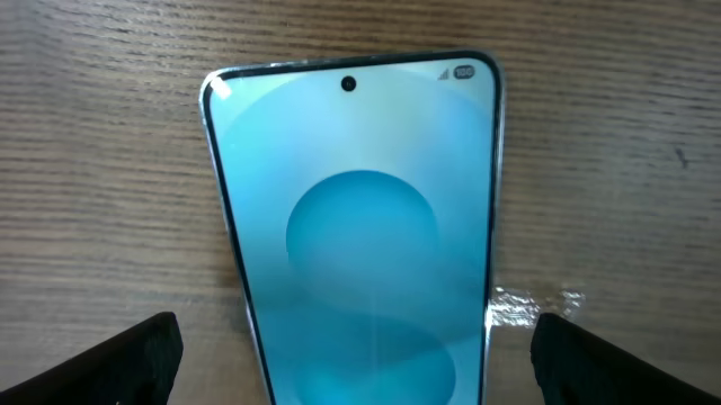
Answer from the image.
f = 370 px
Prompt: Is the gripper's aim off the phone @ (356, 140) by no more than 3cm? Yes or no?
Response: No.

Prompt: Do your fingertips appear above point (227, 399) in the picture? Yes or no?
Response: Yes.

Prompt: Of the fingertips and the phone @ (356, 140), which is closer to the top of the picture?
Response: The phone @ (356, 140) is closer to the top edge than the fingertips.

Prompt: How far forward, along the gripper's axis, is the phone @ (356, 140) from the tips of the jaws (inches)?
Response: Around 0.6in to go.

